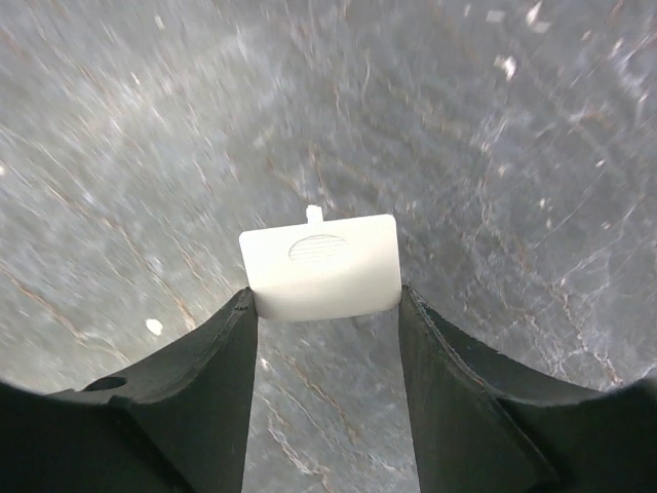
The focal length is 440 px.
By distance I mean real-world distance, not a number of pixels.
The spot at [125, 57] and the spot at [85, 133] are 3.8 cm apart.
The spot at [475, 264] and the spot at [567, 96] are 8.8 cm apart.
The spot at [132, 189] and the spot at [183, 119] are 3.9 cm apart.
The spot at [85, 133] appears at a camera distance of 19.7 cm.
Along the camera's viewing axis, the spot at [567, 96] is 20.3 cm out.
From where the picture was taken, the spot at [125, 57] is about 19.3 cm away.
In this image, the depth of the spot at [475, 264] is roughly 21.3 cm.
